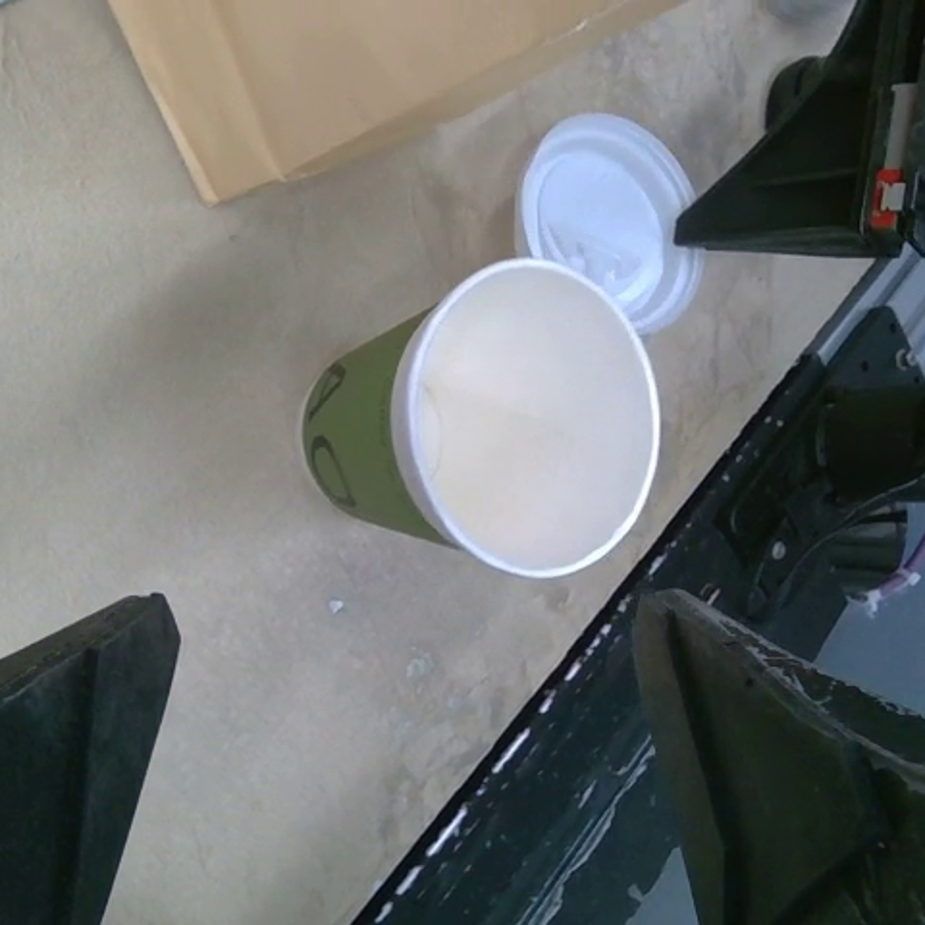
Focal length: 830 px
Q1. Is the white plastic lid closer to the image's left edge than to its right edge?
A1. no

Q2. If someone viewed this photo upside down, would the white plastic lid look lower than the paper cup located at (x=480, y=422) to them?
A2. yes

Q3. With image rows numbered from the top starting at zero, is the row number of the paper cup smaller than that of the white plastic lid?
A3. no

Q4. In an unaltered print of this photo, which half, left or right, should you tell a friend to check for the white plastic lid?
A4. right

